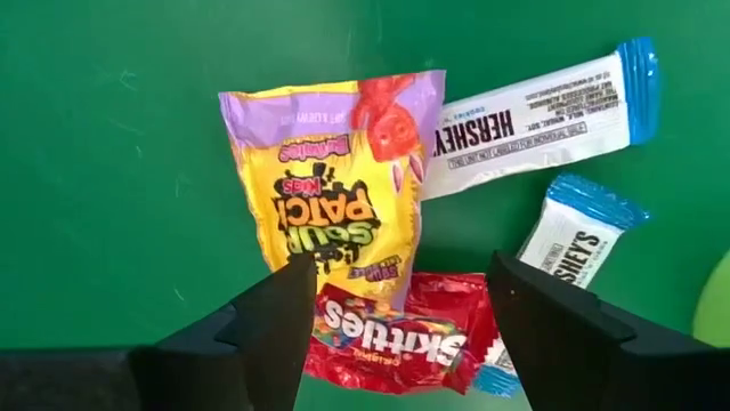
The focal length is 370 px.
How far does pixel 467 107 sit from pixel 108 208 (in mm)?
146

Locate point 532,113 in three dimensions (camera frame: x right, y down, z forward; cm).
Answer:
(5.3, -3.1, 12.3)

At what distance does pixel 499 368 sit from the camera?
151mm

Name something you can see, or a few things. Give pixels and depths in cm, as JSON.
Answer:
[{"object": "yellow packet", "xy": [335, 207], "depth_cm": 12.2}, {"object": "red packet", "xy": [400, 337], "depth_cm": 14.5}]

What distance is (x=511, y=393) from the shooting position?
0.159 m

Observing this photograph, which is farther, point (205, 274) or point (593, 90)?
point (205, 274)

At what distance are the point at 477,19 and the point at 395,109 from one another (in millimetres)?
42

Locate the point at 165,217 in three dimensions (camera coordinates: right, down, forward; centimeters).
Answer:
(-8.4, 0.4, 15.0)

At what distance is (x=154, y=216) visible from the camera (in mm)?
150

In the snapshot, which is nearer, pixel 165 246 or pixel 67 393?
pixel 67 393

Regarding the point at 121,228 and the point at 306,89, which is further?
the point at 121,228

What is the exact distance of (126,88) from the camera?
136mm

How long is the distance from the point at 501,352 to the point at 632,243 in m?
0.065

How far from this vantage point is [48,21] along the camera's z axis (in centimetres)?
13.1

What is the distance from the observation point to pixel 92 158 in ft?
0.474

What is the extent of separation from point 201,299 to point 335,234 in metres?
0.078

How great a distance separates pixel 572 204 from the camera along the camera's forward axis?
5.19 inches

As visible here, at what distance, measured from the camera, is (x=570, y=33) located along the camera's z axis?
12.2 centimetres
